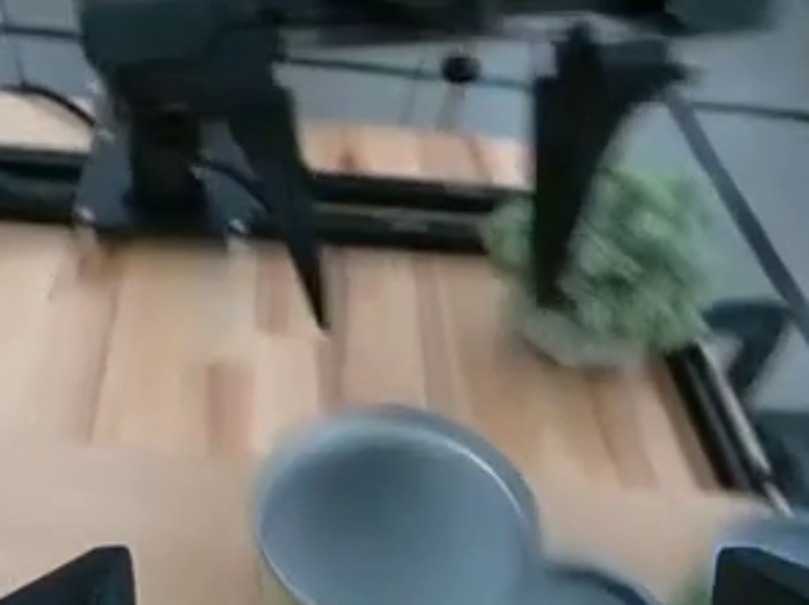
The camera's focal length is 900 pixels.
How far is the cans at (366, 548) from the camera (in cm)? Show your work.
Physical span ≈ 6.2 cm
Opposite edges: (255, 517), (515, 590)
Span in the image = √((515 − 255)² + (590 − 517)²) = 270 px
Distance from the camera = focal length × physical span ÷ span in the image = 900 × 6.2 ÷ 270 = 20.7 cm
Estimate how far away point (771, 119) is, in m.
2.86
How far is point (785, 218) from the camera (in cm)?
244.8
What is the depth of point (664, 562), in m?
0.34
